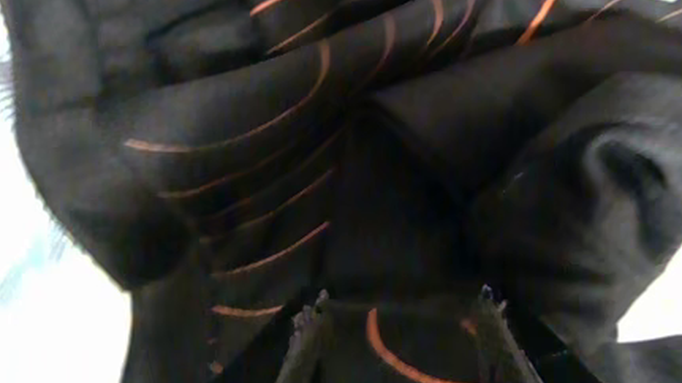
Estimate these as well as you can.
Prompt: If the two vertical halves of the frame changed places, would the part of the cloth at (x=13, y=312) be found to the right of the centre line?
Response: yes

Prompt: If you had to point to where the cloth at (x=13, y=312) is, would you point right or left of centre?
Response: left

